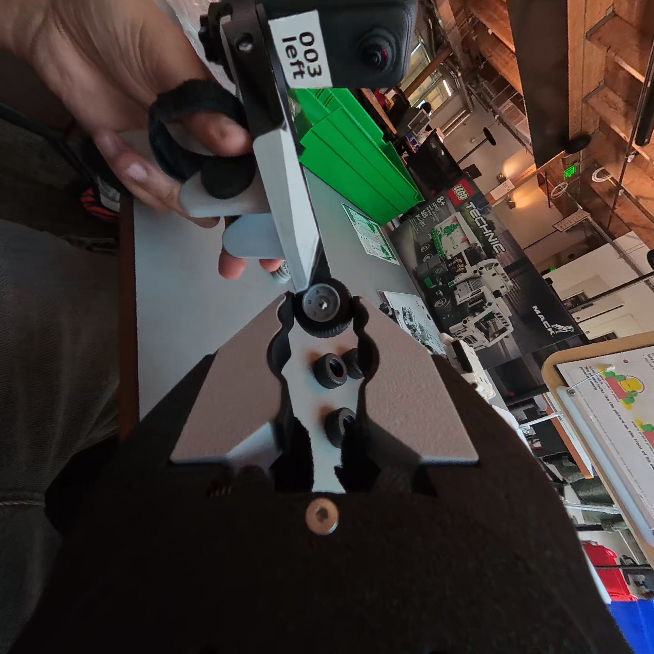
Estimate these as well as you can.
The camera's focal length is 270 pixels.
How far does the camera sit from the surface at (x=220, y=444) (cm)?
6.6 centimeters
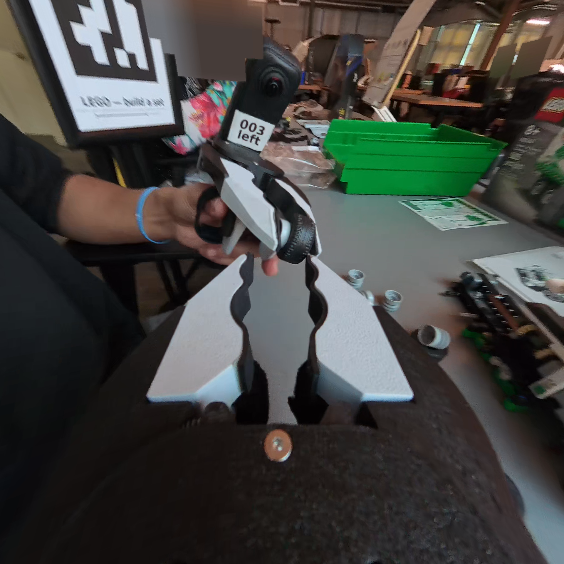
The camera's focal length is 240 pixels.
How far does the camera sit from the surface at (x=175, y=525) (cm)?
4.0 centimeters
